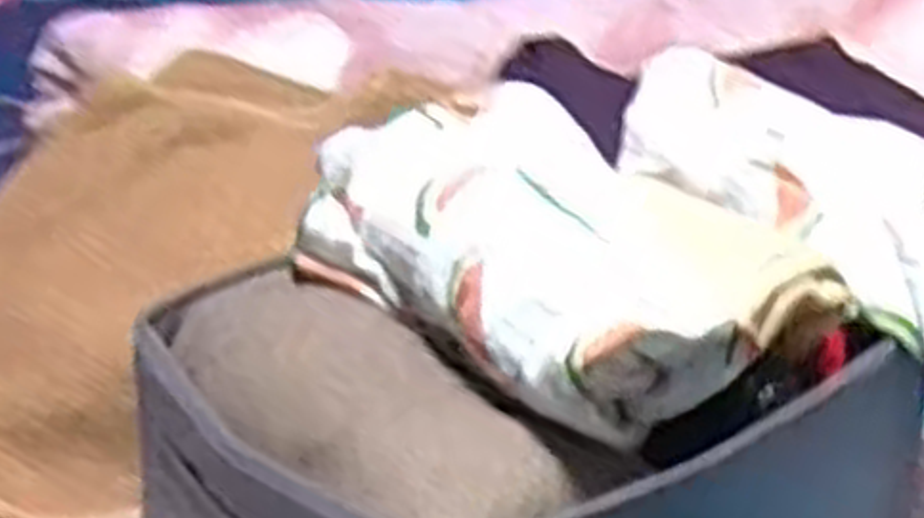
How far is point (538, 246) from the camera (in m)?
0.684
